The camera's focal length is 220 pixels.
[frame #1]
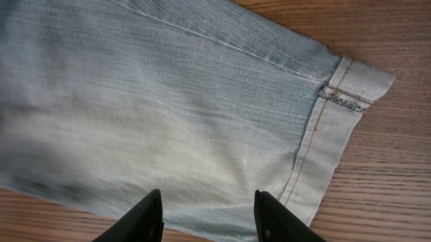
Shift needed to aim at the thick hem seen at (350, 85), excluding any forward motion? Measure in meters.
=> right by 0.104 and up by 0.027
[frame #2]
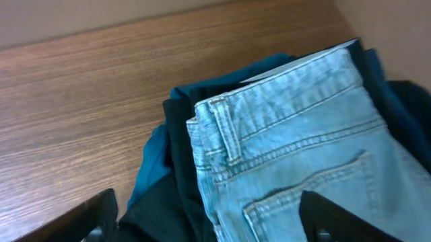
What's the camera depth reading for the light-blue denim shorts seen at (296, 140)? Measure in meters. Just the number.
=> 0.188
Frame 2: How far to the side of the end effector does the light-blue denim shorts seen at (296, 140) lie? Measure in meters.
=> right by 0.070
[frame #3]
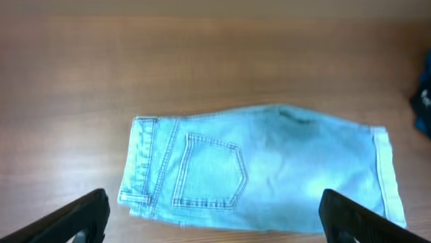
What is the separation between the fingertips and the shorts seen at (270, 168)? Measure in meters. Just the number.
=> 0.350
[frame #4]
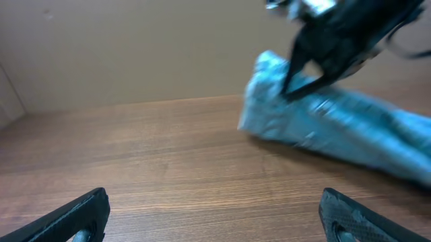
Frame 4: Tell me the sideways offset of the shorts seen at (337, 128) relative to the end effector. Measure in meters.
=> right by 0.165
